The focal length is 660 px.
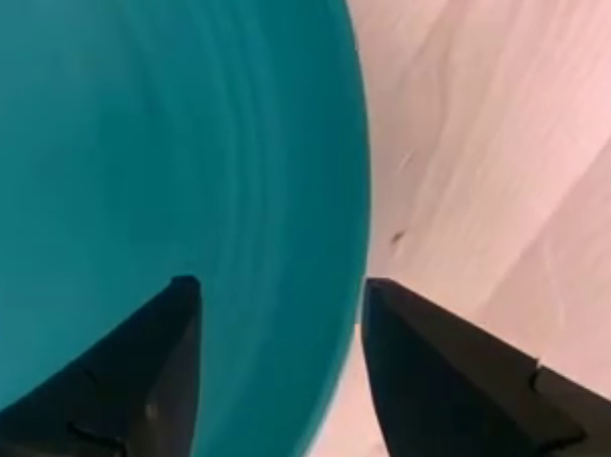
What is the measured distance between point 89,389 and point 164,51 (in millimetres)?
96

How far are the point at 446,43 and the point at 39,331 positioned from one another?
0.12 meters

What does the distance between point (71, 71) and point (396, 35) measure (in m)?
0.07

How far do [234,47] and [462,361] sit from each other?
3.59 inches

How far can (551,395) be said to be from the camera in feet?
0.23

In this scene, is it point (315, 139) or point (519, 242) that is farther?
point (519, 242)

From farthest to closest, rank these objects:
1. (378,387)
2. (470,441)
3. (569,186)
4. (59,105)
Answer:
(569,186) → (59,105) → (378,387) → (470,441)

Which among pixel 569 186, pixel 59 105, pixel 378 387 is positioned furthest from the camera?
pixel 569 186

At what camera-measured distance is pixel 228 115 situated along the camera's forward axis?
0.484 feet

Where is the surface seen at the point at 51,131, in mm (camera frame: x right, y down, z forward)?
(-59, -23, 145)

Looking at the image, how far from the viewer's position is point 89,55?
0.462 feet

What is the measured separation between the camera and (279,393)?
0.528ft

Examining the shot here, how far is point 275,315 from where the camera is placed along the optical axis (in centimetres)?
15.9

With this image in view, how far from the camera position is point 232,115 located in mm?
147

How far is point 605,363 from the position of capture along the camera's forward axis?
17.9cm

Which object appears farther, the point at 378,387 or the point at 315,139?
the point at 315,139

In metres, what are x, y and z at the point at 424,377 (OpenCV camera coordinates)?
(0.014, 0.017, 0.081)

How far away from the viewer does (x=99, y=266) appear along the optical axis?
15.6 cm

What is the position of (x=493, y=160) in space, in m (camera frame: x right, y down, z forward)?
(0.043, -0.016, 0.161)

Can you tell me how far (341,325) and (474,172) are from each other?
48mm

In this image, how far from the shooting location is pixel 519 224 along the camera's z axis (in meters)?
0.17

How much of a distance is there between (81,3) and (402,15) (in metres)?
0.07

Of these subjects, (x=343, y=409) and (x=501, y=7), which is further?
(x=343, y=409)
